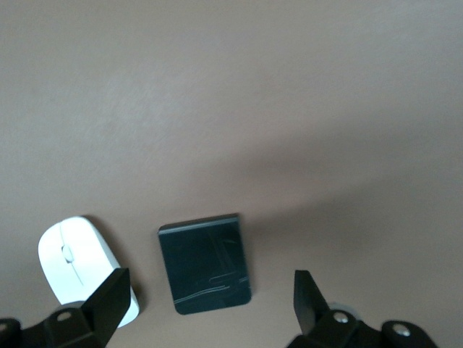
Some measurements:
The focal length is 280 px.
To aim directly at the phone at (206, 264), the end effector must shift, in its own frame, down.
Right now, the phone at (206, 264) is 8.7 cm from the gripper tips.
